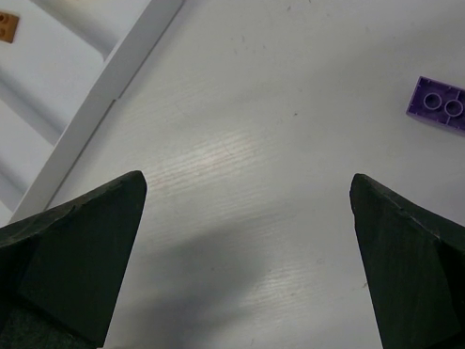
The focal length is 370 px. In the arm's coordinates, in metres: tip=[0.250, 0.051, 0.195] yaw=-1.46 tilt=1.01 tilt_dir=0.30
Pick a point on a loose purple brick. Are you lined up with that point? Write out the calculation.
Loose purple brick: pixel (456, 108)
Going straight down, the gripper lands at: (315, 178)
Error right in the image ≈ 0.113 m
Error up in the image ≈ 0.055 m
Image right, in the arm's axes = (cos(yaw), sin(yaw)) = (cos(-1.46), sin(-1.46)) = (0.111, -0.994)
Image up, in the arm's axes = (-sin(yaw), cos(yaw)) = (0.994, 0.111)
Move = error right * image right + error up * image up = 0.113 * (0.111, -0.994) + 0.055 * (0.994, 0.111) = (0.067, -0.106) m
Goal = tip + move = (0.250, 0.051) + (0.067, -0.106) = (0.317, -0.055) m
Distance to move = sqrt(0.067^2 + (-0.106)^2) = 0.125 m
Lined up (within 0.02 m)? 0.125 >= 0.02, so no
